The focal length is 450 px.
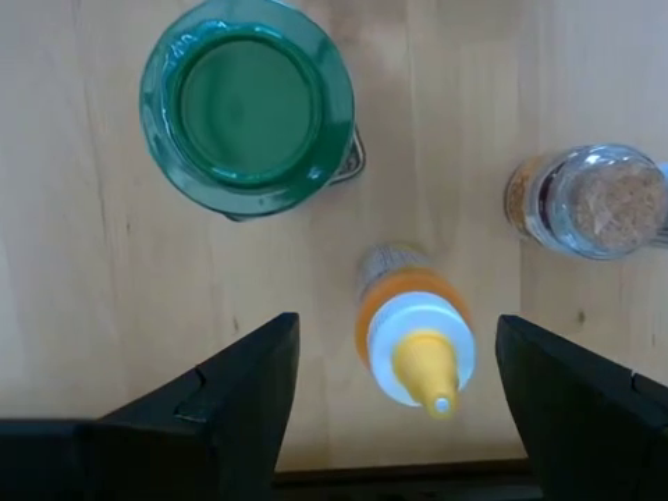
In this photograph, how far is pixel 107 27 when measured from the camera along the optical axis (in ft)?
0.64

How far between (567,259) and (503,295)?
33 millimetres

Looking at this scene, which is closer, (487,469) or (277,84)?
(277,84)

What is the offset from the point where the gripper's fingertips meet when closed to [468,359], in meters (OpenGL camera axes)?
(0.018, -0.007, -0.001)

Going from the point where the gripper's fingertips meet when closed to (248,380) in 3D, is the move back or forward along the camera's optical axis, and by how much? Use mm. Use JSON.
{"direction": "back", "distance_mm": 37}

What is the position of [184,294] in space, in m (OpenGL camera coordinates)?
(-0.069, -0.020, -0.211)

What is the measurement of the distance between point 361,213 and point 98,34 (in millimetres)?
137

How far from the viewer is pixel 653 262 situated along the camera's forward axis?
19.9cm

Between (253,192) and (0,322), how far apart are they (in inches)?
7.48

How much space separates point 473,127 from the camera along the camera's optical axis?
0.20 metres

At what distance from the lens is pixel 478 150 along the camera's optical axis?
196 mm

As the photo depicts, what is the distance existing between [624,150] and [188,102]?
133 mm

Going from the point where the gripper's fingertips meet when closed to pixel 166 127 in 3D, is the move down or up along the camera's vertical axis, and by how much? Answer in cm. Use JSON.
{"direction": "up", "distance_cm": 4.5}

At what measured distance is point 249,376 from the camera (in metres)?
0.07

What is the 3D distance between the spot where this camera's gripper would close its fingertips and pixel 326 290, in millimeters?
101

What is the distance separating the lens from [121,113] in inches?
7.91

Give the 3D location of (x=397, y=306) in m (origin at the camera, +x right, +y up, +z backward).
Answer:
(0.016, -0.014, -0.114)

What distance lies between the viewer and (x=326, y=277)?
0.21 m

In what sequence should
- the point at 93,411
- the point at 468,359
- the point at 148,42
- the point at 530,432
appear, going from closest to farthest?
the point at 530,432
the point at 468,359
the point at 148,42
the point at 93,411

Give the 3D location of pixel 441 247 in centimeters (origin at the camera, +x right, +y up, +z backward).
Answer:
(4.9, 0.2, -20.3)

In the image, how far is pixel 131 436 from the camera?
0.04 m

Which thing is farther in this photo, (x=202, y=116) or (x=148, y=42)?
(x=148, y=42)

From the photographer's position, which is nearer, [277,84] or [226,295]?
[277,84]

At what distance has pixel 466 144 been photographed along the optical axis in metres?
0.20

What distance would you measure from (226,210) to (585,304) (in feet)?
0.59

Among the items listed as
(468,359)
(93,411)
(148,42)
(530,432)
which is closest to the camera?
(530,432)
